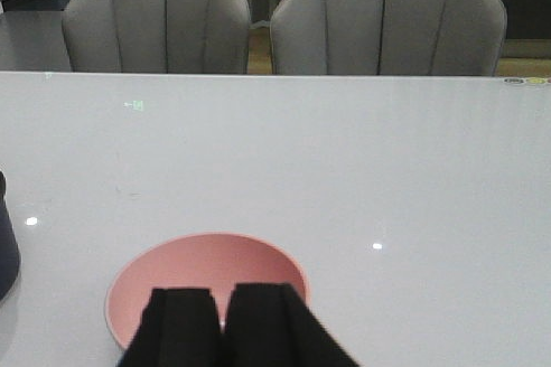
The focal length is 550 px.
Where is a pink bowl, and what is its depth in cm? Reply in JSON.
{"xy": [216, 262], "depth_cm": 42.9}
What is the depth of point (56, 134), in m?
0.767
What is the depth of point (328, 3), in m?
1.226
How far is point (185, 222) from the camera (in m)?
0.552
